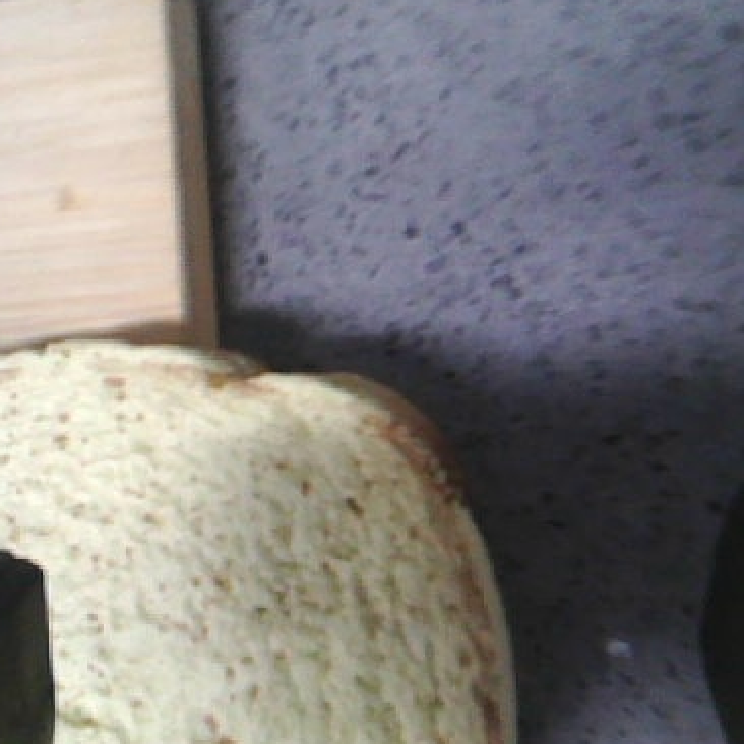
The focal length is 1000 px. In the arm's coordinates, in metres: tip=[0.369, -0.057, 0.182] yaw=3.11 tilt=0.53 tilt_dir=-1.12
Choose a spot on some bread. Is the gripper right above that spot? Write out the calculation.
Bread: at (283, 659)
Where the gripper would land: (438, 573)
Gap right in the picture ≈ -0.025 m
Gap up in the picture ≈ -0.014 m
Picture right, in the arm's axes = (cos(yaw), sin(yaw)) = (cos(3.11), sin(3.11)) = (-1.000, 0.032)
Picture up, in the arm's axes = (-sin(yaw), cos(yaw)) = (-0.032, -1.000)
Move = gap right × picture right + gap up × picture up = -0.025 × (-1.000, 0.032) + (-0.014) × (-0.032, -1.000) = (0.025, 0.013) m
Goal = tip + move = (0.369, -0.057) + (0.025, 0.013) = (0.394, -0.044) m
Length of the move = √(0.025² + 0.013²) = 0.028 m
Lined up (within 0.02 m)? 0.028 ≥ 0.02, so no
